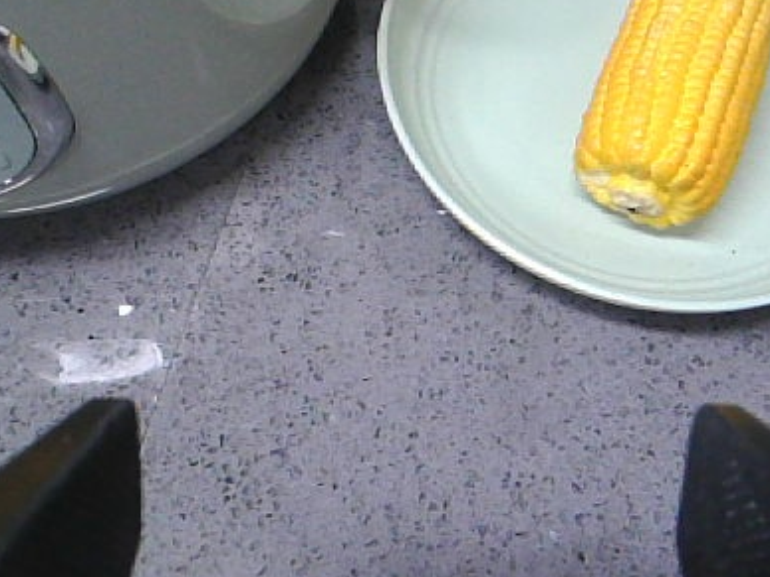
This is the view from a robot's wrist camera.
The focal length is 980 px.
Operator: What forward distance along the tool axis separates the fingertips from the green plate near (507, 0) in centimeters?
Robot: 28.2 cm
Operator: how far ahead along the gripper direction is the corn near (669, 112)
Measure in centimeters.
Robot: 19.8 cm
Operator: remaining gripper advance to the pot near (30, 26) in centimeters?
Robot: 14.5 cm
